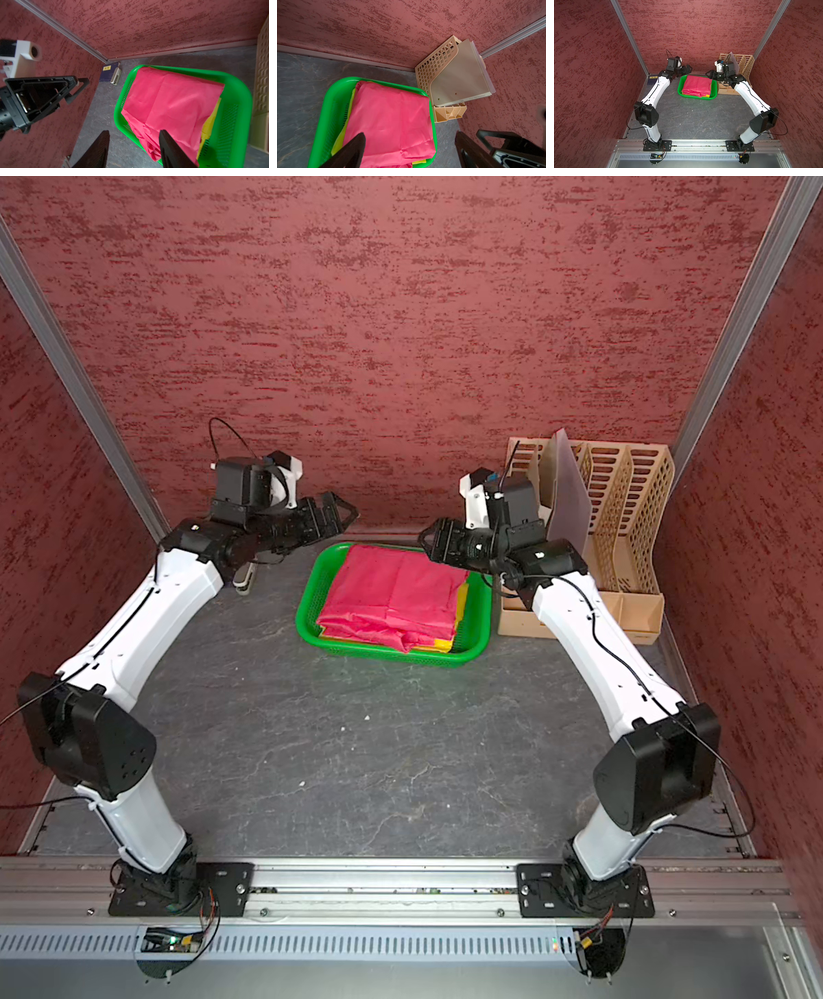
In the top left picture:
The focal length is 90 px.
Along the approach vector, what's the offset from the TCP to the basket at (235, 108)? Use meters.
Around 0.109 meters.
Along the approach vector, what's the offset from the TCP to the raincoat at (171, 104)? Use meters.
Around 0.145 meters.
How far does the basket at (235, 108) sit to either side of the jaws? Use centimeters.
Right 23.8 centimeters.
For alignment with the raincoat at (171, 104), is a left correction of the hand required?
No.
